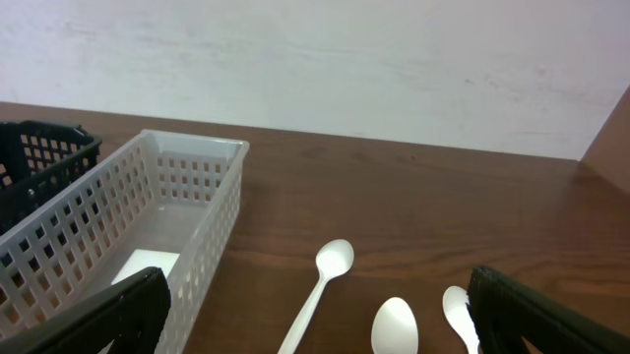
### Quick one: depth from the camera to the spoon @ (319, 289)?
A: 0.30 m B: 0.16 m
A

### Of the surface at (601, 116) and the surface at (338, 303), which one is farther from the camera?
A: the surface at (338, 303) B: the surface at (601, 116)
B

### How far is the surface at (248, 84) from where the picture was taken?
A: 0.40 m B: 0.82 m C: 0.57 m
C

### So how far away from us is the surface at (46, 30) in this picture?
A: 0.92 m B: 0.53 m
B

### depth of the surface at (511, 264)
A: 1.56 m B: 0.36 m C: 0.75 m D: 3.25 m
B

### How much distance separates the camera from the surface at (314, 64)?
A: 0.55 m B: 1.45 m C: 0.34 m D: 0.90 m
A

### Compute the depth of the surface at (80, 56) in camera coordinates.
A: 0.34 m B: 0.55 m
B

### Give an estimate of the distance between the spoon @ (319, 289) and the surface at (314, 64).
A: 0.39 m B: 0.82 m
A

